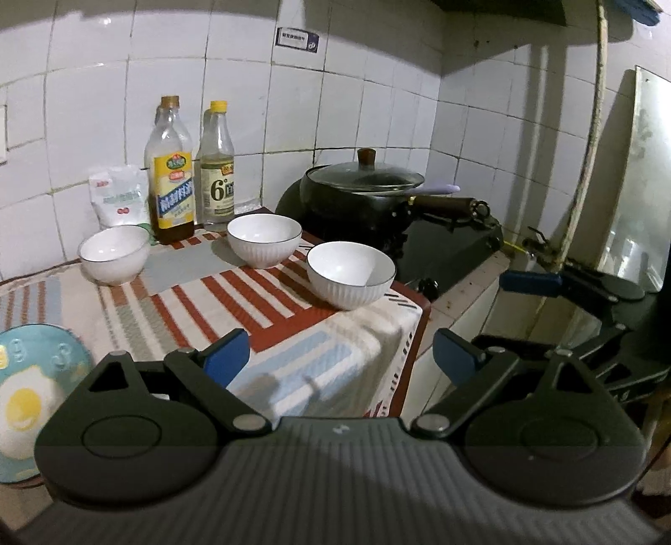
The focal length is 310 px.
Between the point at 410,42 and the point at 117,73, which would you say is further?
the point at 410,42

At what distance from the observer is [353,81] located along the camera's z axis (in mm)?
743

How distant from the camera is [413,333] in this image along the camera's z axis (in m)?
0.440

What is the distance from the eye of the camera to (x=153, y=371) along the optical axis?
3.24 inches

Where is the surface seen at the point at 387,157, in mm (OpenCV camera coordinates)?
(162, -329, 986)

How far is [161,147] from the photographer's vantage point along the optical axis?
43.8 cm

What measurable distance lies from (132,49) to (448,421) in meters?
0.608

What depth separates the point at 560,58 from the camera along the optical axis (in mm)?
683

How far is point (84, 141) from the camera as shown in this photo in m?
0.364

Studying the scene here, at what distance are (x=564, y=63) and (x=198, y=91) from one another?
3.577 ft

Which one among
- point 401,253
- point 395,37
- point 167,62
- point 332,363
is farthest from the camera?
point 395,37

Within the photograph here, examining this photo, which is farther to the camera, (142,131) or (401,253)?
(401,253)

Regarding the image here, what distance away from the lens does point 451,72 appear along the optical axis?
3.236 ft

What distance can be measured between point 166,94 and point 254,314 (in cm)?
41.8

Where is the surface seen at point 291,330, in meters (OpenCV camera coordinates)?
(-0.056, 0.087, 0.368)

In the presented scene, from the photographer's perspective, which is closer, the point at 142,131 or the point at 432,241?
the point at 142,131

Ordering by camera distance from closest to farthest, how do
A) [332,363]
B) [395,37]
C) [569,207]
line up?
[332,363], [395,37], [569,207]

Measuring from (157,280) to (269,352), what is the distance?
8.68 inches

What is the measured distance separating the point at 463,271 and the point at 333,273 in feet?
1.459

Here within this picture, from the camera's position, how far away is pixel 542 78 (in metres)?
0.761

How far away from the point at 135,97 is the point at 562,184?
3.882 feet

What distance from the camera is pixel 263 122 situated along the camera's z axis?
619 millimetres

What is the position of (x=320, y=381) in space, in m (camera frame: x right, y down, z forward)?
(-0.018, 0.128, 0.308)
